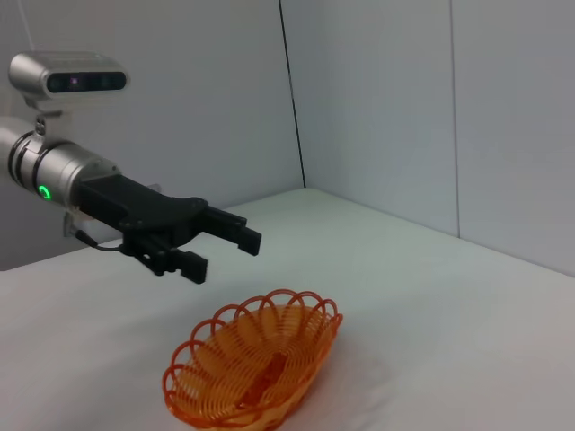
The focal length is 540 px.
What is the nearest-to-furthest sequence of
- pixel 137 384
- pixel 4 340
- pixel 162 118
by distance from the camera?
pixel 137 384
pixel 4 340
pixel 162 118

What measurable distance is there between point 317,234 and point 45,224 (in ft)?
2.241

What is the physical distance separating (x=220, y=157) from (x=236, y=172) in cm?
4.2

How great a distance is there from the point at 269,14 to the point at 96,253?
49.0 centimetres

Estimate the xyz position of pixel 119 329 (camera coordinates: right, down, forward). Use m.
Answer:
(-0.191, 0.124, 0.602)

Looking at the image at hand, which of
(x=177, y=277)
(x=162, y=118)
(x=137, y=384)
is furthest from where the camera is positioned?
(x=162, y=118)

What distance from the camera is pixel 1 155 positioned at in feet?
1.566

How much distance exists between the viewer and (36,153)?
0.470m

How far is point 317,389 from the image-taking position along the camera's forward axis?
1.484 ft

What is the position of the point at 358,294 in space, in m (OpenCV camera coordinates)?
(0.072, 0.086, 0.599)

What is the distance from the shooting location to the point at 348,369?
0.472 metres

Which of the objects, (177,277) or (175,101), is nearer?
(177,277)

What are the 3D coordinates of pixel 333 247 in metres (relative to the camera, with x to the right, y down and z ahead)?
(0.055, 0.042, 0.739)

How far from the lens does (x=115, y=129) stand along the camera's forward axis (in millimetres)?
872

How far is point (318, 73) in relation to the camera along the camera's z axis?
0.891m

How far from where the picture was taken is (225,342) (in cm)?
49.4

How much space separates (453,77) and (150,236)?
0.400 meters

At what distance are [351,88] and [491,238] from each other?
1.025 feet

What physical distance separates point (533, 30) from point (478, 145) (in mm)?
144

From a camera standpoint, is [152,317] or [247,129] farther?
[247,129]

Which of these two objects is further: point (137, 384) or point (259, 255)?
point (259, 255)

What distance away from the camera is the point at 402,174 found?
2.544ft

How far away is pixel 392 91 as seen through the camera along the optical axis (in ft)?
2.430
